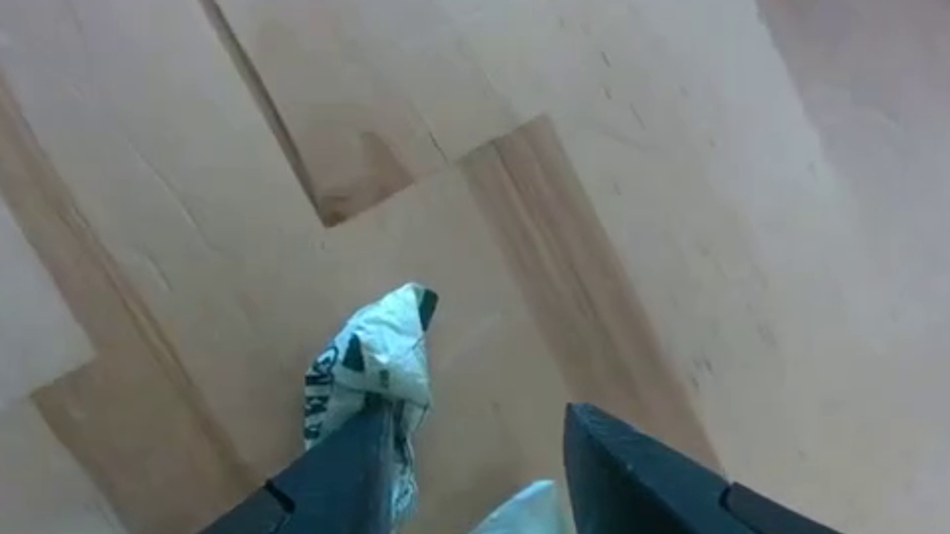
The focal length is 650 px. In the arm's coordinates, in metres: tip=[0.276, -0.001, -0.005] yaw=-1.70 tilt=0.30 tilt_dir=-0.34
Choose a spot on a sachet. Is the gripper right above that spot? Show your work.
Sachet: at (377, 371)
Where the gripper would land: (487, 429)
Error right in the picture ~ -0.020 m
Error up in the picture ~ 0.013 m
Picture right, in the arm's axes = (cos(yaw), sin(yaw)) = (cos(-1.70), sin(-1.70)) = (-0.129, -0.992)
Picture up, in the arm's axes = (-sin(yaw), cos(yaw)) = (0.992, -0.129)
Move = error right * picture right + error up * picture up = -0.020 * (-0.129, -0.992) + 0.013 * (0.992, -0.129) = (0.015, 0.018) m
New position = tip + move = (0.276, -0.001) + (0.015, 0.018) = (0.291, 0.017) m
Length of the move = sqrt(0.015**2 + 0.018**2) = 0.023 m
Lined up (within 0.02 m)? 0.023 >= 0.02, so no
